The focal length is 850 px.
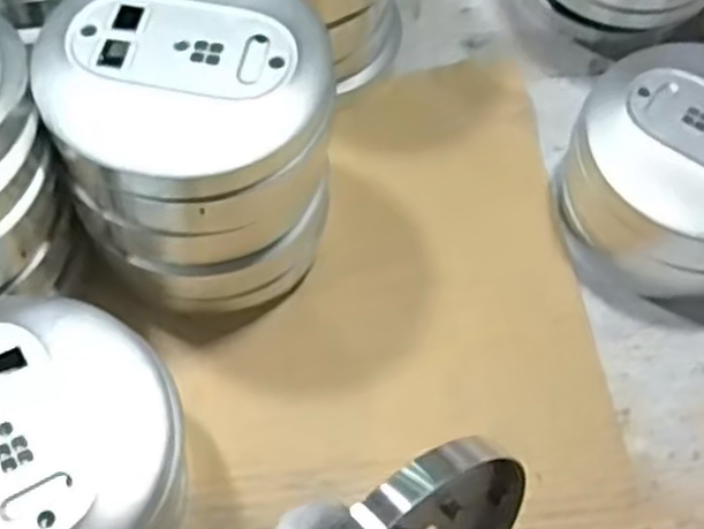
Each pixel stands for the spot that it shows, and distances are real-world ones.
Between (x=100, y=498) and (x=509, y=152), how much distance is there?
0.335 m

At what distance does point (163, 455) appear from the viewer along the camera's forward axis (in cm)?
36.4

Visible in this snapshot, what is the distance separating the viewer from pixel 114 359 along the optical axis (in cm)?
37.6

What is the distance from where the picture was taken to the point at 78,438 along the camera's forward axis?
0.353m

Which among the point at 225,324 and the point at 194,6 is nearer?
the point at 194,6

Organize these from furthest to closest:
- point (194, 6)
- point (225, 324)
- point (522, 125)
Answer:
1. point (522, 125)
2. point (225, 324)
3. point (194, 6)

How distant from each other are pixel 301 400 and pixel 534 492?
0.432ft

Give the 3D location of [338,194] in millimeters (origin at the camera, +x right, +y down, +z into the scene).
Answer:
(-9, -42, 518)

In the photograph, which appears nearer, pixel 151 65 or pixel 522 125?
pixel 151 65

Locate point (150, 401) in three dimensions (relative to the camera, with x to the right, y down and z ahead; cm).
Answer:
(-9.0, 6.1, 37.1)

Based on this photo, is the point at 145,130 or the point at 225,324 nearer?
the point at 145,130

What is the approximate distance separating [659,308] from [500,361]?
10.7 cm

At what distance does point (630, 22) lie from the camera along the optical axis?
0.587m

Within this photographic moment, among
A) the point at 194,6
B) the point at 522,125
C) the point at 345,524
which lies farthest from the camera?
the point at 522,125

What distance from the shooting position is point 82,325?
0.383 metres

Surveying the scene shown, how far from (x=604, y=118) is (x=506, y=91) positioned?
0.108 metres

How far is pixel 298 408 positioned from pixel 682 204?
0.754 feet

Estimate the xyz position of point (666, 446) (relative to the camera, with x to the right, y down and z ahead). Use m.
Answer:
(0.171, 0.100, 0.467)

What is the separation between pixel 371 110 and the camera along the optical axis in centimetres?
55.4

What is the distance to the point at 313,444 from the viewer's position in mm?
448

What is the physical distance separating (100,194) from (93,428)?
4.46 inches

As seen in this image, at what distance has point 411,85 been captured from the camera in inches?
22.47

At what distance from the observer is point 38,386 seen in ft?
1.189
